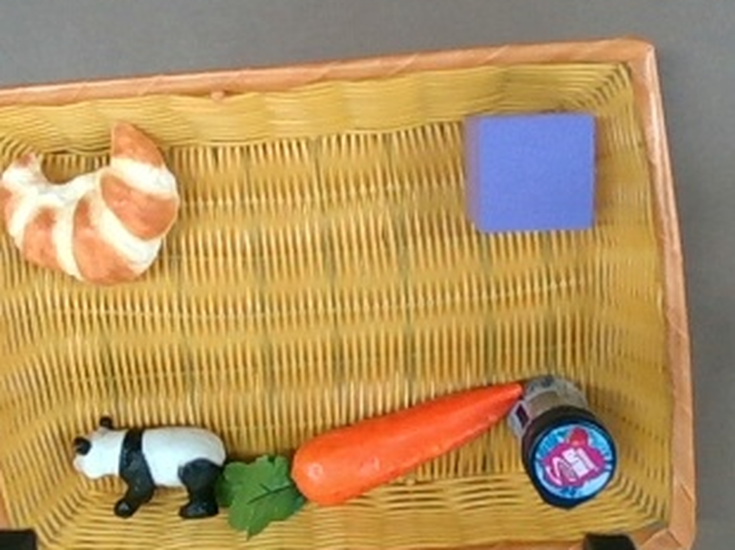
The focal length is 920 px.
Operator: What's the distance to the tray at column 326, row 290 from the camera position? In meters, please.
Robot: about 0.554 meters
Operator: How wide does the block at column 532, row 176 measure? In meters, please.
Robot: about 0.066 meters
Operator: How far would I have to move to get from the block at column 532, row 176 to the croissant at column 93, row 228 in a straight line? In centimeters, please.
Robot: about 23.9 centimeters
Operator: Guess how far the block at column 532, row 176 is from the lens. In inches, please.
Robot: about 19.0 inches
